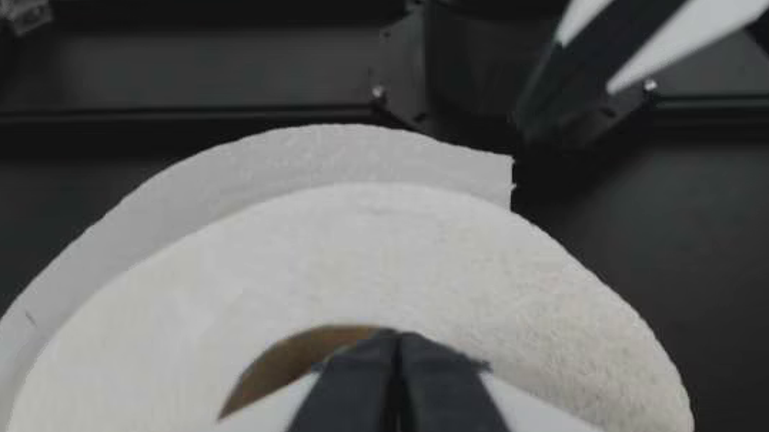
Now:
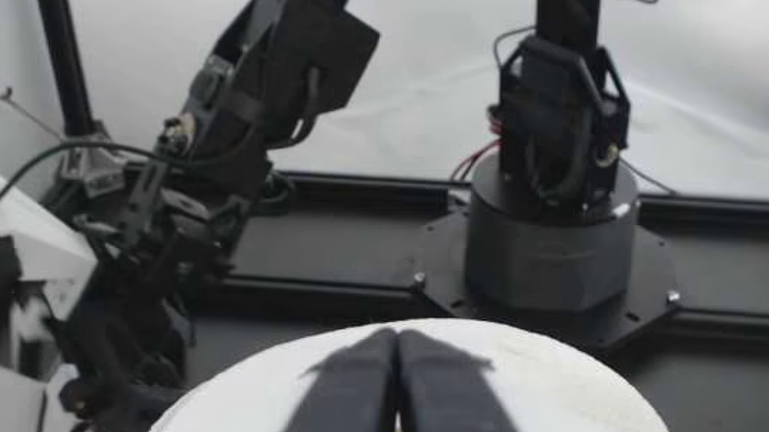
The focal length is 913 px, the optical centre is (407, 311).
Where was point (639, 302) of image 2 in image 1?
[615, 95]
